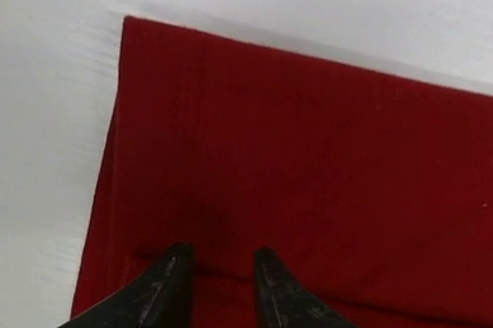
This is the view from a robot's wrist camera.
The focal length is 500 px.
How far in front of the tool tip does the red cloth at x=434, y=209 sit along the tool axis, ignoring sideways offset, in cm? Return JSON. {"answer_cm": 2.1}
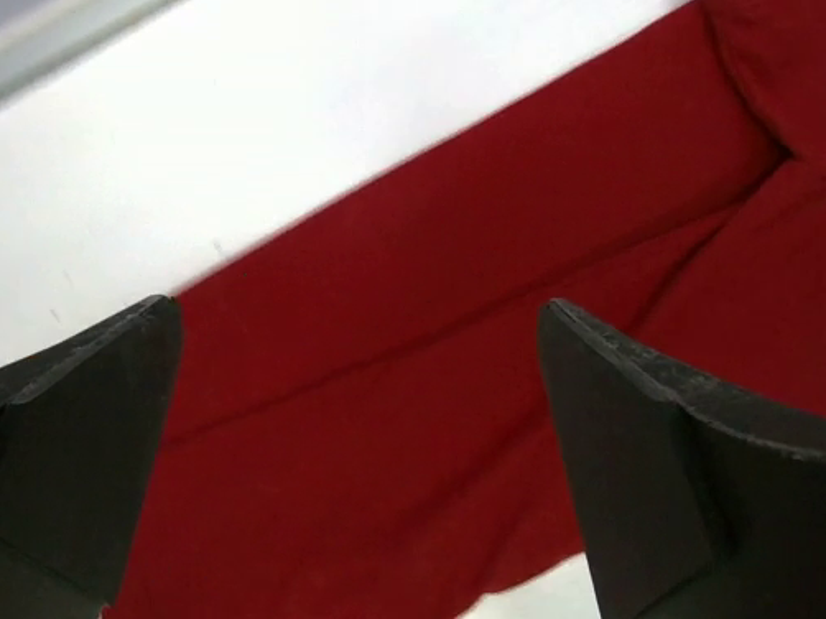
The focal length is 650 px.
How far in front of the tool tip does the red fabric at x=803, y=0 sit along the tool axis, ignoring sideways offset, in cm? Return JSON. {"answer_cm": 20.5}
